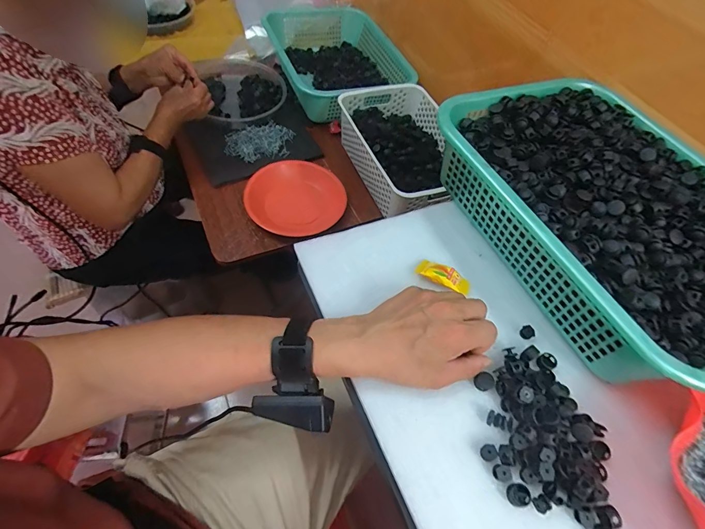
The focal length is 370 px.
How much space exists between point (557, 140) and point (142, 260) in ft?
2.66

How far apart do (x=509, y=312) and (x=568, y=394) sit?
0.315ft

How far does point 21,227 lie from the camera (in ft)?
2.19

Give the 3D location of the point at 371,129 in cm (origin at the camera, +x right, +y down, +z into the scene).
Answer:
(4.1, -28.4, 77.0)

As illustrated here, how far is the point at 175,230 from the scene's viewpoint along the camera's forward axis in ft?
2.71

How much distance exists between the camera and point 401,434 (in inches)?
12.72

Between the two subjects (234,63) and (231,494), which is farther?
(234,63)

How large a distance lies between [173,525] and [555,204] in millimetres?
512

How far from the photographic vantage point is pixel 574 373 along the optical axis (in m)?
0.37

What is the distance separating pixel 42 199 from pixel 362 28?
37.43 inches

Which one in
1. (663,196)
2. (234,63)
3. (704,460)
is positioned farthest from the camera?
(234,63)

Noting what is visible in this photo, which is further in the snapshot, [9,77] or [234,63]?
[234,63]

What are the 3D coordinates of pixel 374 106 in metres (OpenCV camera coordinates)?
(0.051, -0.364, 0.845)

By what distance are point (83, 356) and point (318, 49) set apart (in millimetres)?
1069

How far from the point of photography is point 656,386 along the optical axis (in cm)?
37.1

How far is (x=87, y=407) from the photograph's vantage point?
30.0 centimetres

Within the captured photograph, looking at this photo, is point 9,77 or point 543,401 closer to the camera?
point 543,401

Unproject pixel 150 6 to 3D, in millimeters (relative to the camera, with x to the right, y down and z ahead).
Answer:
(-517, -660, 940)

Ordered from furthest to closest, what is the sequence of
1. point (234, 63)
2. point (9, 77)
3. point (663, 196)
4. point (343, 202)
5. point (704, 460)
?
point (234, 63) → point (343, 202) → point (9, 77) → point (663, 196) → point (704, 460)

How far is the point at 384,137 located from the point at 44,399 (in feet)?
2.20

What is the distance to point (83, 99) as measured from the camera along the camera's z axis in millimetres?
653

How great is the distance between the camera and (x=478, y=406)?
1.131ft

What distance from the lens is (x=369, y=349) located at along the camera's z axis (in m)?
0.33
